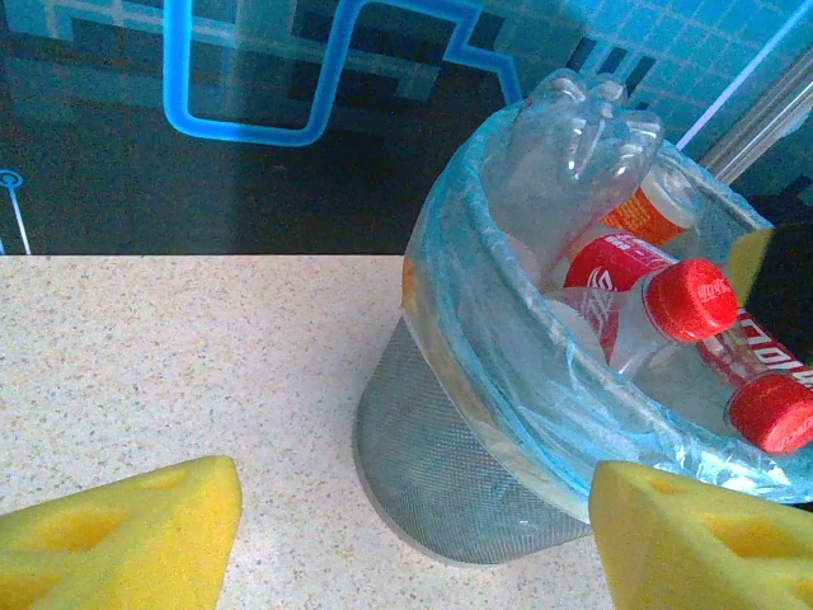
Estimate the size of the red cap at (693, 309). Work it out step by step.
Real span ≈ 3.0 cm
Opposite edges: (675, 263), (705, 337)
Span in the image = sqrt((705 - 675)^2 + (337 - 263)^2) = 80 px
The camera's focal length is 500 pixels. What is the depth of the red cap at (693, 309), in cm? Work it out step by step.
Distance from the camera = focal length * real span / span in the image = 500 * 3.0 / 80 = 18.8 cm
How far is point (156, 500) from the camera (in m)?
0.072
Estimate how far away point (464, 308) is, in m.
0.239
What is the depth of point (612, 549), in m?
0.084
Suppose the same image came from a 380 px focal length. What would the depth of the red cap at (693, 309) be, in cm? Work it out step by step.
Distance from the camera = focal length * real span / span in the image = 380 * 3.0 / 80 = 14.2 cm
